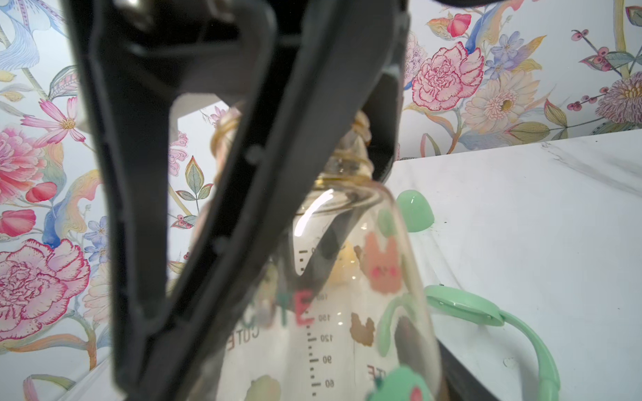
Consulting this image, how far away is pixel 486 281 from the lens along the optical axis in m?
0.265

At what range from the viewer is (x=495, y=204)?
1.196ft

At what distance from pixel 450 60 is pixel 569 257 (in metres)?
0.456

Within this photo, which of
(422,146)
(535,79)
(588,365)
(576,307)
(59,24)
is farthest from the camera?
(422,146)

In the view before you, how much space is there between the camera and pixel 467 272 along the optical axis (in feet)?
0.925

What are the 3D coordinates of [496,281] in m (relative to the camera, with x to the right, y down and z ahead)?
(0.189, 0.082, 0.260)

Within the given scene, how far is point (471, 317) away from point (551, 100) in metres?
0.492

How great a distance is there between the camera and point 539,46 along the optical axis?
45.1 centimetres

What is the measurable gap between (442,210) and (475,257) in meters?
0.113

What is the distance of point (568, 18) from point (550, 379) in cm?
55.7

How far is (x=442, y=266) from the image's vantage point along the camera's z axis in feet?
0.992

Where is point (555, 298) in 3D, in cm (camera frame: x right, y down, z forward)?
(21.9, 8.5, 22.7)

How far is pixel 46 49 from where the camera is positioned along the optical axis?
0.381 m

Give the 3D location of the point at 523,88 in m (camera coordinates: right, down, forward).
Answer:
(0.418, -0.217, 0.490)

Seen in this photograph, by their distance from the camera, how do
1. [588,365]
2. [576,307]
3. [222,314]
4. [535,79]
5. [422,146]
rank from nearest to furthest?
[222,314], [588,365], [576,307], [535,79], [422,146]

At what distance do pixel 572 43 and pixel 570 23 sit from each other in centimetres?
3.2

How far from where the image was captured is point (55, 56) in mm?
389

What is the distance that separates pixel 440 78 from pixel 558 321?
0.521 metres

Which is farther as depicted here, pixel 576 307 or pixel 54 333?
pixel 54 333

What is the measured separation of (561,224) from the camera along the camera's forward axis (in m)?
0.291

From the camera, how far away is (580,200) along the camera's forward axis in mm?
311

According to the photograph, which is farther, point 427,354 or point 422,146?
point 422,146

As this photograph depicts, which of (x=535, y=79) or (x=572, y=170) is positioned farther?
(x=535, y=79)
